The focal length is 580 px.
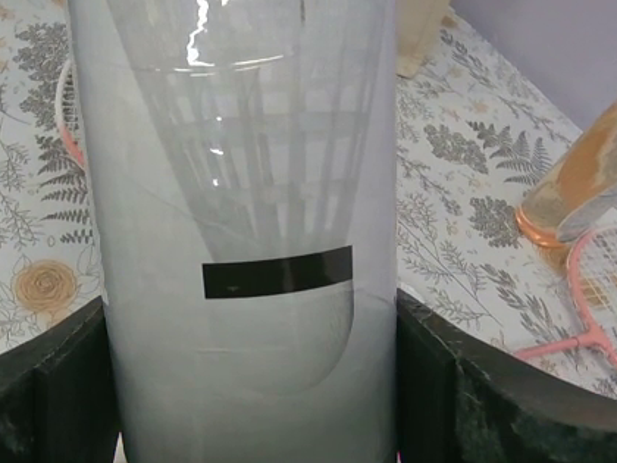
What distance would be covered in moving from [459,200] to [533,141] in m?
0.153

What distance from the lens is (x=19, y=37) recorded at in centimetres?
49.5

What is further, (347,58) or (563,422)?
(347,58)

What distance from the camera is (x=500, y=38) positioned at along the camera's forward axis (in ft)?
2.409

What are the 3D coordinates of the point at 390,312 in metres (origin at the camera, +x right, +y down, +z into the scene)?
(0.016, 0.016, 0.114)

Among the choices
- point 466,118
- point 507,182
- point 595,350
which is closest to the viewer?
point 595,350

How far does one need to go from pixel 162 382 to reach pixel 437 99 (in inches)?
22.68

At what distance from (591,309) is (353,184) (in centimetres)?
47.3

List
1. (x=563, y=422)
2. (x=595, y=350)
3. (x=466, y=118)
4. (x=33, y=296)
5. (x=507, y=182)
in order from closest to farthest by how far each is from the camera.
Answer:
(x=563, y=422), (x=33, y=296), (x=595, y=350), (x=507, y=182), (x=466, y=118)

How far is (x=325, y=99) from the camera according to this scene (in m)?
0.091

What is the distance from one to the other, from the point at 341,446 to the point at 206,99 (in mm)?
66

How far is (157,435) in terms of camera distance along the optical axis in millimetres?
103

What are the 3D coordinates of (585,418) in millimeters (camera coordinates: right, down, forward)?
(32, 22, 70)

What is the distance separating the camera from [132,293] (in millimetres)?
97

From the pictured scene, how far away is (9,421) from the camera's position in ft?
0.241

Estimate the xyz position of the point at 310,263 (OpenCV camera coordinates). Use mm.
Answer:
(0, 5, 95)

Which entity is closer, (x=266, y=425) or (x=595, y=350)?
(x=266, y=425)

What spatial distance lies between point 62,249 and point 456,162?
371 millimetres

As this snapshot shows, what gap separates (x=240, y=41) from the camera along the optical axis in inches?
3.33

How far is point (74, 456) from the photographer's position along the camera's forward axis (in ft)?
0.324

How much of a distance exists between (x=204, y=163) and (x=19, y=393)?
0.141ft

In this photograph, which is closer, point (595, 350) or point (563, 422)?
point (563, 422)

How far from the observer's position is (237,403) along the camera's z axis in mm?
97
